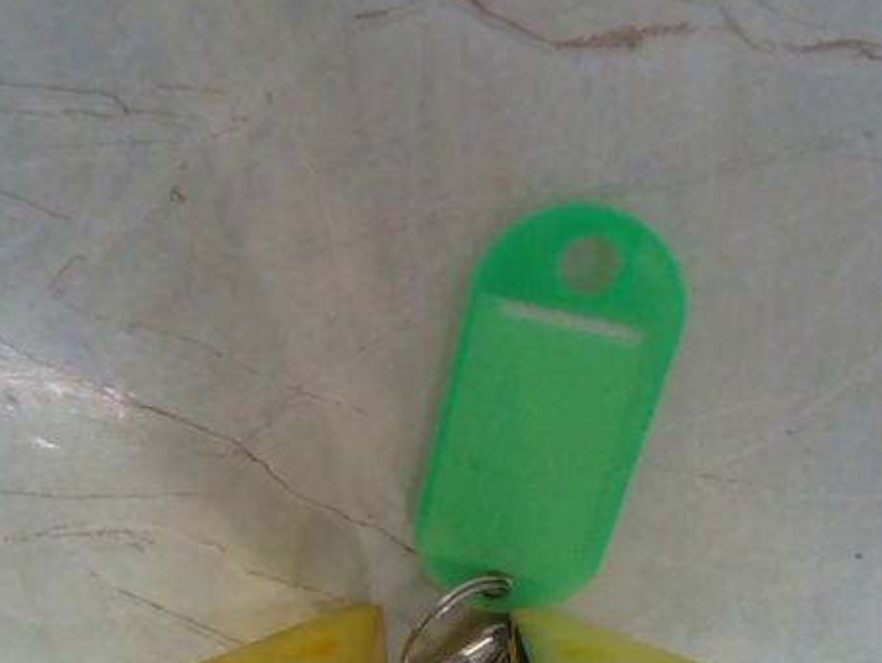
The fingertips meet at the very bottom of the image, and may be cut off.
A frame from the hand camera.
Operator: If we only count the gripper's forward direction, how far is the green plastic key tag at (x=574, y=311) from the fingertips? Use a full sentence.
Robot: Looking down the gripper's axis, the fingertips are behind the green plastic key tag at (x=574, y=311) by 0.006 m.
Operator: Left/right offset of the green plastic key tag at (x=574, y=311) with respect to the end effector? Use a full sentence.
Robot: The lateral shift required before the jaws line up with the green plastic key tag at (x=574, y=311) is 0.013 m to the right.
